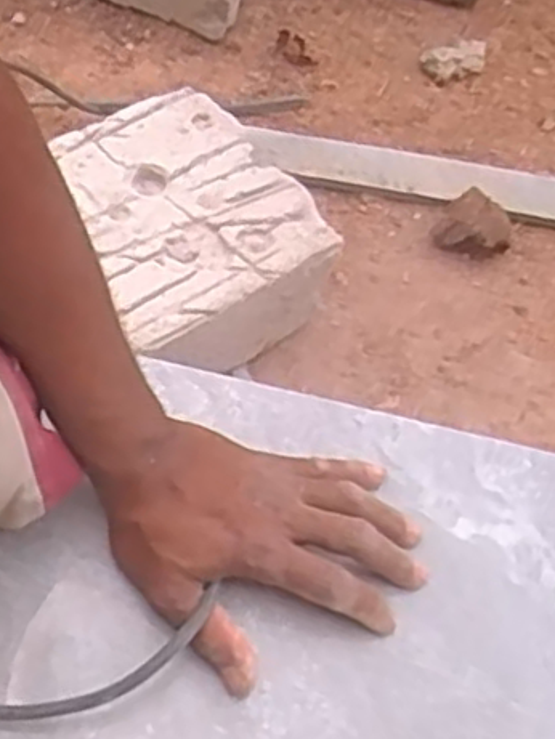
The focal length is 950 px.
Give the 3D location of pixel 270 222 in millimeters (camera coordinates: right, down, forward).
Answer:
(-6, -105, 671)

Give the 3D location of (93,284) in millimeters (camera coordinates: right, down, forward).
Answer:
(-84, -39, 422)

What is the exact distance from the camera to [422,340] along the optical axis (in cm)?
77.0

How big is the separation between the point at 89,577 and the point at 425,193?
487 millimetres

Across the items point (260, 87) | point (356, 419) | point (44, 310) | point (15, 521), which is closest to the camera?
point (44, 310)

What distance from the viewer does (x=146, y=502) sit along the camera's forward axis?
1.594ft

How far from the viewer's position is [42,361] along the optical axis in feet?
1.38

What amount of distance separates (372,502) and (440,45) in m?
0.59

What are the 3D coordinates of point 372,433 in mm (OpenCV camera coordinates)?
(54, 36, 572)

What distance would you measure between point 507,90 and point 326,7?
201 mm

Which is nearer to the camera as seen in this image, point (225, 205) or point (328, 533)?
point (328, 533)

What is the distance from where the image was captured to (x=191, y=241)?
2.160ft

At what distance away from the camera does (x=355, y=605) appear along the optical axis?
1.621ft

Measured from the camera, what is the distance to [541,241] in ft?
2.79

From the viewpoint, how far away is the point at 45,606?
48.7 centimetres

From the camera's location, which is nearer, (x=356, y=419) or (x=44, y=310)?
(x=44, y=310)

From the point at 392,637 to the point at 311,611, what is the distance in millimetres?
42

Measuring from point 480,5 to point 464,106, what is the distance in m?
0.15

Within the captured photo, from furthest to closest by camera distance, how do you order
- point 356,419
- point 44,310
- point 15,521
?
1. point 356,419
2. point 15,521
3. point 44,310

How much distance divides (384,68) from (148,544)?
631 millimetres

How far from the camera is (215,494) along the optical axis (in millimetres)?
488

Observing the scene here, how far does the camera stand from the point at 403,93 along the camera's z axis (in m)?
0.93

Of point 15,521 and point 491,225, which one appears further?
point 491,225
